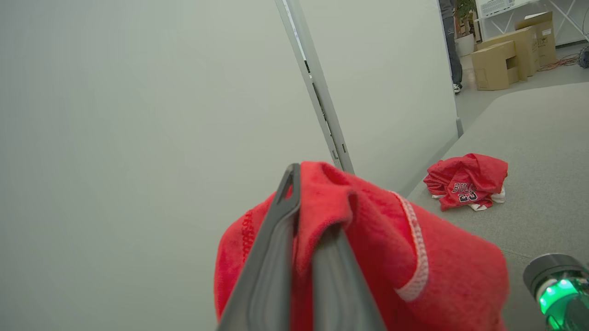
depth to the jersey: 520 millimeters.
the jersey span across: 118 millimeters.
